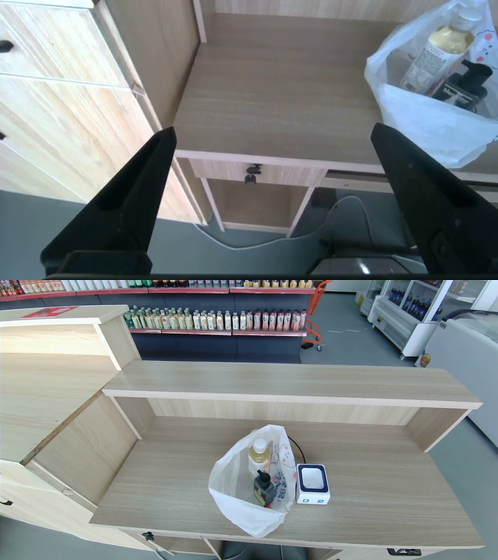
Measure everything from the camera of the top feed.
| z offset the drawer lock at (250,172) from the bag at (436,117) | 10.9 cm. |
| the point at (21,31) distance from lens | 35.2 cm. |
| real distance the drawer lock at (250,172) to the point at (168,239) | 73.2 cm. |
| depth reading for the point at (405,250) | 103.2 cm. |
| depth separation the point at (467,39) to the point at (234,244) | 62.2 cm. |
